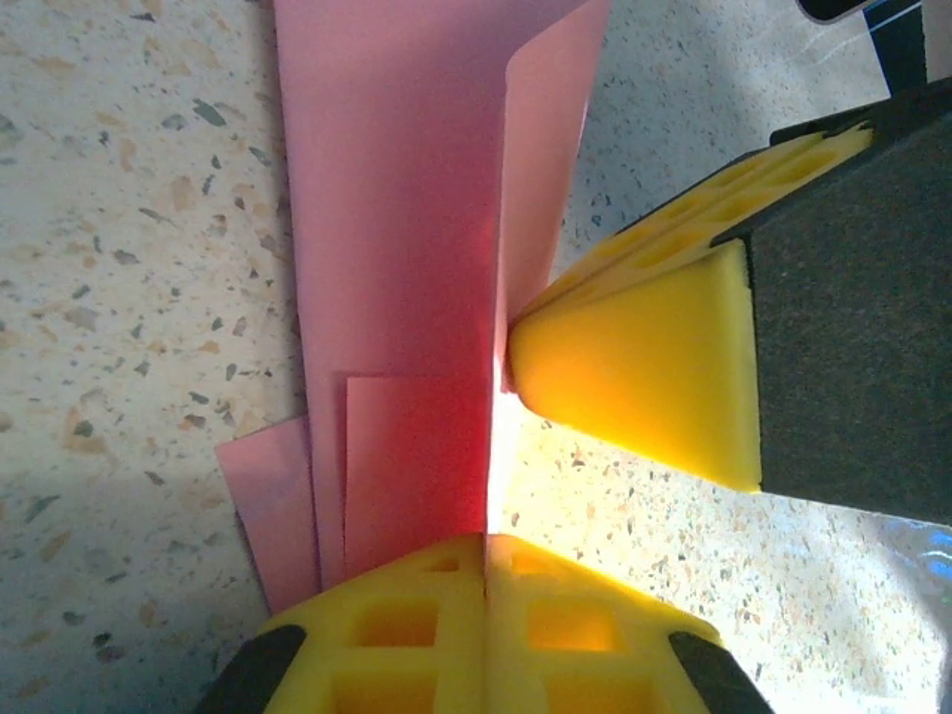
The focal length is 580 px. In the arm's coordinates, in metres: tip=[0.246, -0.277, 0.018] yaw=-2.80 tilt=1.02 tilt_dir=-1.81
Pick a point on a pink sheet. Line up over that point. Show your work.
Pink sheet: at (435, 112)
Spot straight below the gripper: (446, 567)
Gap right in the image ≈ -0.011 m
Gap up in the image ≈ 0.085 m
Image right, in the arm's axes = (cos(yaw), sin(yaw)) = (cos(-2.80), sin(-2.80)) = (-0.942, -0.335)
Image up, in the arm's axes = (-sin(yaw), cos(yaw)) = (0.335, -0.942)
Move = gap right × image right + gap up × image up = -0.011 × (-0.942, -0.335) + 0.085 × (0.335, -0.942) = (0.039, -0.076) m
Target = tip + move = (0.246, -0.277) + (0.039, -0.076) = (0.285, -0.353) m
Length of the move = √(0.039² + (-0.076)²) = 0.085 m
Lined up before moving (within 0.02 m)? 0.085 ≥ 0.02, so no
